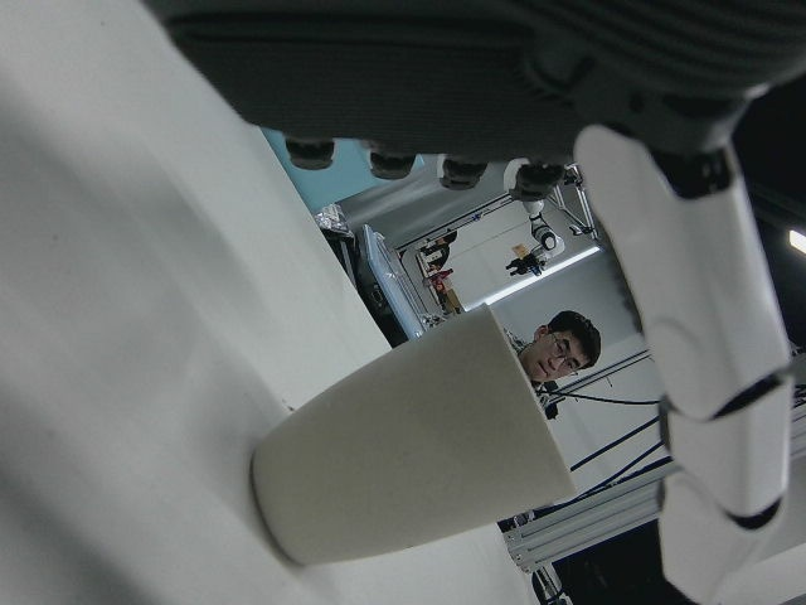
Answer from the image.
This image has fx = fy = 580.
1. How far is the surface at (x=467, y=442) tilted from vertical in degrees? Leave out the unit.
5
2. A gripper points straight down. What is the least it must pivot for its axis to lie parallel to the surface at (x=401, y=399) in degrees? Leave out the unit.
7
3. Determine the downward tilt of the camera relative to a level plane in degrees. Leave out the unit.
6
